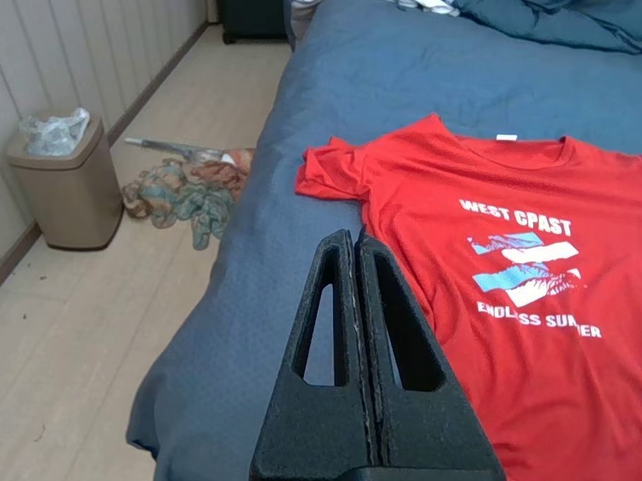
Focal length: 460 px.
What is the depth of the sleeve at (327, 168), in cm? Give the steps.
Physical size ≈ 7.2 cm
Endpoints: (299, 168), (363, 168)
Size in pixels = 363 − 299 = 64 px
Distance from the camera = focal length × physical size / size in pixels = 460 × 7.2 / 64 = 51.8 cm
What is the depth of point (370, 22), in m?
0.91
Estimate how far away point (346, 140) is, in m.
0.60
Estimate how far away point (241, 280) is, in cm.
44.0
